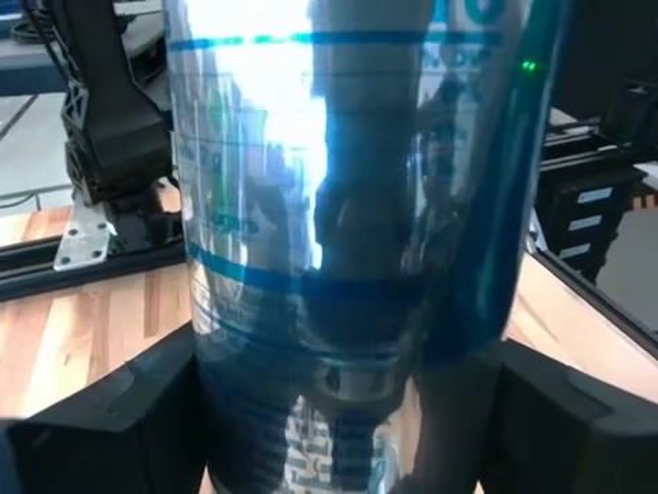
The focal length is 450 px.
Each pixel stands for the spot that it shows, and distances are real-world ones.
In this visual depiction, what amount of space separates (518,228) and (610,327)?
363 mm

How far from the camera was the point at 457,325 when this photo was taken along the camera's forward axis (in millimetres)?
64

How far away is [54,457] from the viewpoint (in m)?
0.037

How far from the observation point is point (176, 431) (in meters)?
0.067

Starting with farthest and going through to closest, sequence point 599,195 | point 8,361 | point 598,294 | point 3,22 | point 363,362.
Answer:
point 3,22 → point 599,195 → point 598,294 → point 8,361 → point 363,362

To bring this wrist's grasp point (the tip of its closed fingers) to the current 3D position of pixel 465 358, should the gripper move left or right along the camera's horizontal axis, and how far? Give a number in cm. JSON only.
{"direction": "right", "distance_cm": 1.9}

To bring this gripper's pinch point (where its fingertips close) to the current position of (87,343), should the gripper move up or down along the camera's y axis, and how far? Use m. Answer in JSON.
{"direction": "down", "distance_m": 0.062}

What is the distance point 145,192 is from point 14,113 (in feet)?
12.708

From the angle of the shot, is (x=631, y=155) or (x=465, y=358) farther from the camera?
(x=631, y=155)

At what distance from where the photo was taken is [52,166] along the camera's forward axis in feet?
8.556

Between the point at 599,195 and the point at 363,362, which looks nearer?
the point at 363,362

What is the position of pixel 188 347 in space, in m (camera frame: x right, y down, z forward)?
(-0.026, 0.019, 0.080)

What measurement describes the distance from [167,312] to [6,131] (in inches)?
137.96

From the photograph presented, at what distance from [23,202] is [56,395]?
95.62 inches

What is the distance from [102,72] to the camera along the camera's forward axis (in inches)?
12.99

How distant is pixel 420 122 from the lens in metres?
0.053

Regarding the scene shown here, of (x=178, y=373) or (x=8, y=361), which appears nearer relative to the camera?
(x=178, y=373)

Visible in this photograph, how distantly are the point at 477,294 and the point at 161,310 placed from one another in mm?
372

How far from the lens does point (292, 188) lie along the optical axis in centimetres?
5.6

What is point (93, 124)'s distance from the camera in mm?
336

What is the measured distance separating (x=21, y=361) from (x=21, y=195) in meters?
2.487

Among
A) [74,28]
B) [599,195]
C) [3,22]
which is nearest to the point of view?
[74,28]

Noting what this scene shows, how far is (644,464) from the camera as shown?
0.052 metres

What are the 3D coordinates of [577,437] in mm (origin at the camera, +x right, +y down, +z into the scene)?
(33, 25, 61)

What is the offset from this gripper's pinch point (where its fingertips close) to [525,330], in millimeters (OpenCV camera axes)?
(154, 46, 254)

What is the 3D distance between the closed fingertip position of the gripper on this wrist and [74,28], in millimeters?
323

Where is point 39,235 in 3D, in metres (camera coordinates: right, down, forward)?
(-0.338, -0.014, 0.488)
